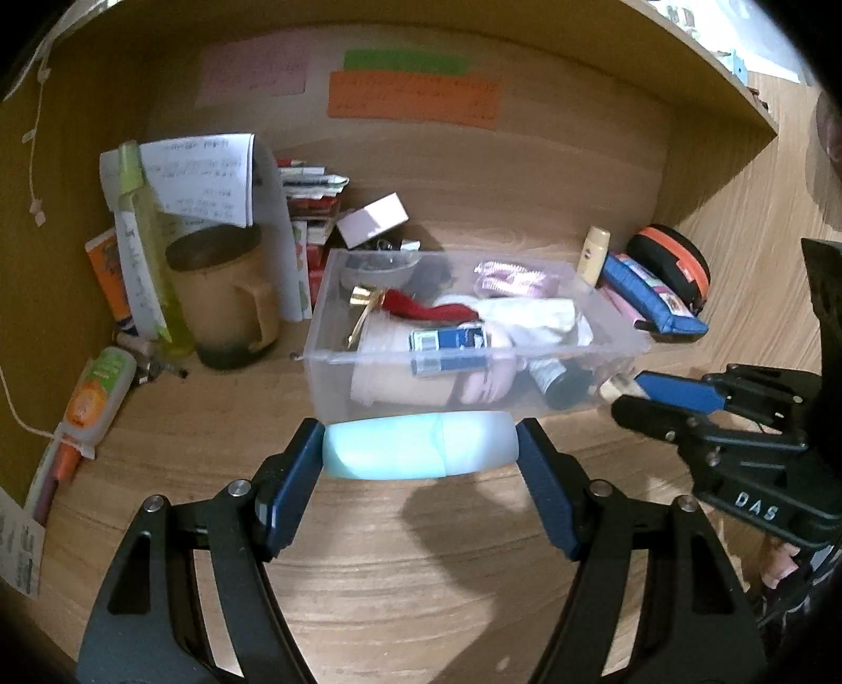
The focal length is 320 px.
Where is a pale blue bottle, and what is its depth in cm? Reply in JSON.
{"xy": [420, 445], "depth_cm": 10.9}
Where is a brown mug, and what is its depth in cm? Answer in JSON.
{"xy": [227, 300], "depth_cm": 21.6}
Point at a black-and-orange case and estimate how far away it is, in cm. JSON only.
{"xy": [677, 263], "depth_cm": 33.2}
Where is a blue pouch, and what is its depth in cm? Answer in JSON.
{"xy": [653, 295], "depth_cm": 33.7}
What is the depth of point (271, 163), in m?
0.20
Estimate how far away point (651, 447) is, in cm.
21.9
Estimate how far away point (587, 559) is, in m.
0.05
